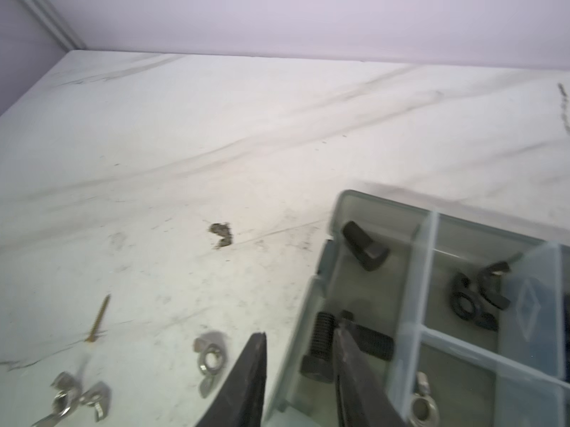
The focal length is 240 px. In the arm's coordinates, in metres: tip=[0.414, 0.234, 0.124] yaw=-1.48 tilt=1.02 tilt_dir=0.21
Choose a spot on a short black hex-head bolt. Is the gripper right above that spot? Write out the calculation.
Short black hex-head bolt: at (317, 363)
Spot straight below the gripper: (317, 350)
Offset right in the picture ≈ 0.000 m
Offset up in the picture ≈ -0.007 m
Picture right, in the arm's axes = (cos(yaw), sin(yaw)) = (cos(-1.48), sin(-1.48)) = (0.091, -0.996)
Picture up, in the arm's axes = (-sin(yaw), cos(yaw)) = (0.996, 0.091)
Move = offset right · picture right + offset up · picture up = 0.000 · (0.091, -0.996) + (-0.007) · (0.996, 0.091) = (-0.007, -0.001) m
Goal = tip + move = (0.414, 0.234) + (-0.007, -0.001) = (0.407, 0.233) m
Length of the move = √((-0.007)² + (-0.001)²) = 0.007 m
Lined up (within 0.02 m)? 0.007 < 0.02, so yes
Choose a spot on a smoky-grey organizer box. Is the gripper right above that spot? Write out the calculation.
Smoky-grey organizer box: at (514, 369)
Spot straight below the gripper: (317, 350)
Offset right in the picture ≈ 0.103 m
Offset up in the picture ≈ -0.009 m
Picture right, in the arm's axes = (cos(yaw), sin(yaw)) = (cos(-1.48), sin(-1.48)) = (0.091, -0.996)
Picture up, in the arm's axes = (-sin(yaw), cos(yaw)) = (0.996, 0.091)
Move = offset right · picture right + offset up · picture up = 0.103 · (0.091, -0.996) + (-0.009) · (0.996, 0.091) = (0.000, -0.103) m
Goal = tip + move = (0.414, 0.234) + (0.000, -0.103) = (0.414, 0.131) m
Length of the move = √(0.000² + (-0.103)²) = 0.103 m
Lined up (within 0.02 m)? 0.103 ≥ 0.02, so no
